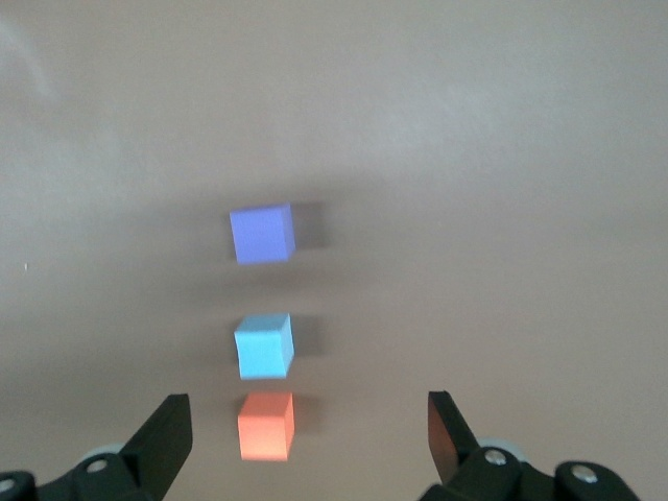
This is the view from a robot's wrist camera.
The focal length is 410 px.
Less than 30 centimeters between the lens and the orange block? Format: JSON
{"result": false}
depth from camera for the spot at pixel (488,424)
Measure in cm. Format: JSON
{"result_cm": 56.5}
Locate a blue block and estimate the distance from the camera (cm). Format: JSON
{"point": [263, 348], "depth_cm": 49.8}
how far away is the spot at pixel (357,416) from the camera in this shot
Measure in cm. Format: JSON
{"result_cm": 57.8}
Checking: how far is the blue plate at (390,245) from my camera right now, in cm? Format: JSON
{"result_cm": null}
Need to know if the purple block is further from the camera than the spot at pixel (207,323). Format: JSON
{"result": false}
